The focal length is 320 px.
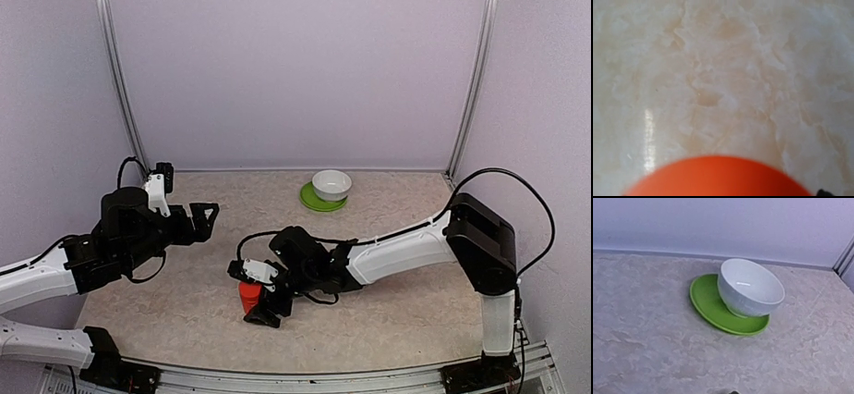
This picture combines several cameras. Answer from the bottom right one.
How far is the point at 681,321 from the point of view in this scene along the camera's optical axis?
49.6cm

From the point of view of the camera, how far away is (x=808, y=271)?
82.7 cm

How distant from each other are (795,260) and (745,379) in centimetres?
49.1

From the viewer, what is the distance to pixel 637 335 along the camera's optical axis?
17.25 inches

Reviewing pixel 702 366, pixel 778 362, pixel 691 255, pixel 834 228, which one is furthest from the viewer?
pixel 834 228

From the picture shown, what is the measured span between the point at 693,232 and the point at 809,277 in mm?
329

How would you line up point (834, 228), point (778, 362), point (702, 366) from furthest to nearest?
1. point (834, 228)
2. point (778, 362)
3. point (702, 366)

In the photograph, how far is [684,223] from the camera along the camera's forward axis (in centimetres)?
63.7

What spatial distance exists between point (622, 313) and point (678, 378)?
134 millimetres

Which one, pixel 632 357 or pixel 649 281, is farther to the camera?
pixel 649 281

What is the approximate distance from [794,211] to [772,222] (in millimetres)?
62

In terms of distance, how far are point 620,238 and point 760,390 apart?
1.272ft

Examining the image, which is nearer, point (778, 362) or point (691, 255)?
point (778, 362)

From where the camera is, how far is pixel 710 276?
0.59 meters

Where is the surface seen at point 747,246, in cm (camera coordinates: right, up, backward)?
(5.9, 11.9, -75.6)

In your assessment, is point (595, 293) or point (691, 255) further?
point (691, 255)

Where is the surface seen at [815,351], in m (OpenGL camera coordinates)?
(0.176, -0.101, -0.578)

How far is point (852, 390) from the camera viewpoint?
535 mm

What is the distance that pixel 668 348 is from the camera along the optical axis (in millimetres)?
443

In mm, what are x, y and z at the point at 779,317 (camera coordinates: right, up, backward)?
(108, -40, -611)

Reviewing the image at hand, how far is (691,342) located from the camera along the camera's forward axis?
0.47 m

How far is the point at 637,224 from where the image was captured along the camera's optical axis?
1.938 ft

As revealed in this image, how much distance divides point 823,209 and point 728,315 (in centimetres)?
42.2
